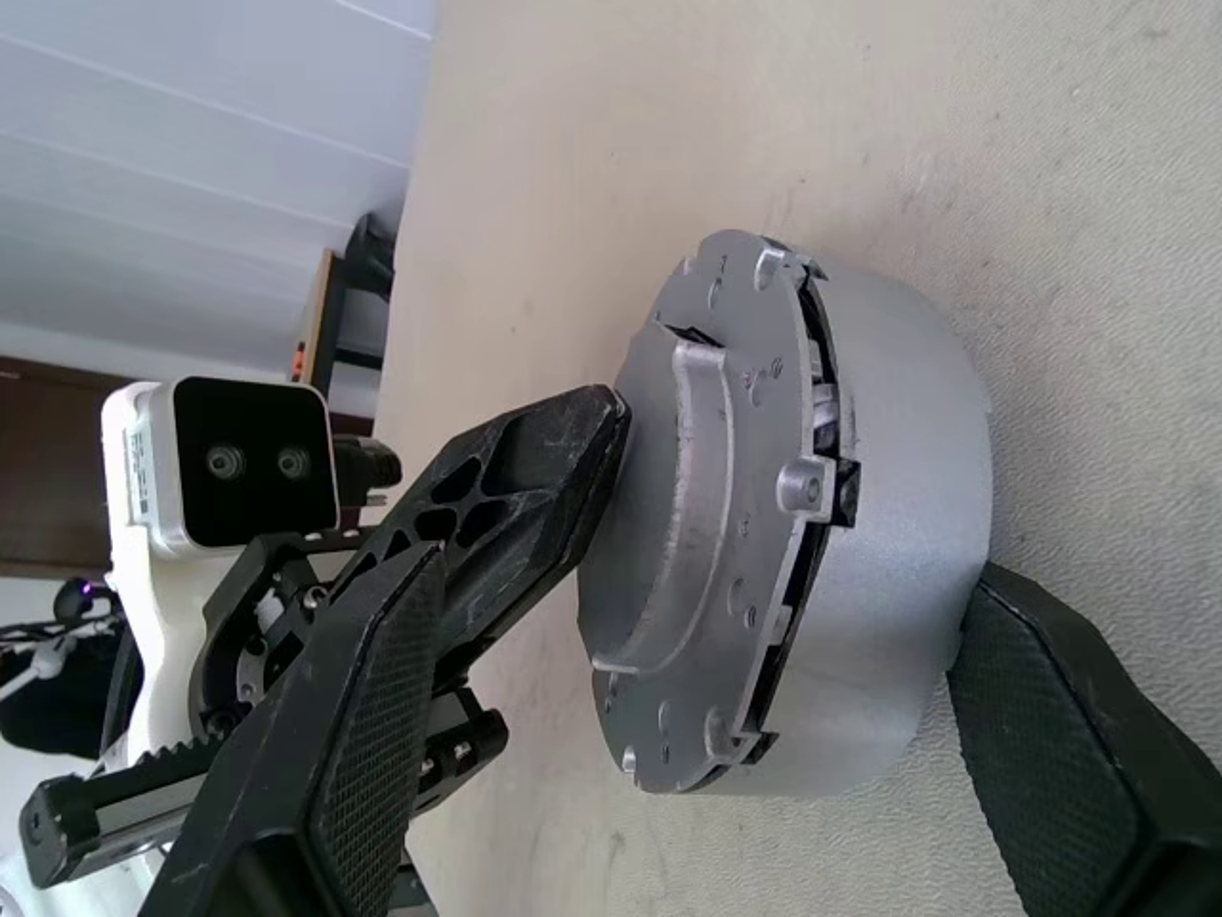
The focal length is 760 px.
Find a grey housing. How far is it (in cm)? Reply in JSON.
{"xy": [881, 497], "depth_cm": 8.5}
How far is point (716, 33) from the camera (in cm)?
20.4
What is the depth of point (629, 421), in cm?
12.0
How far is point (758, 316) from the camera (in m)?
0.10
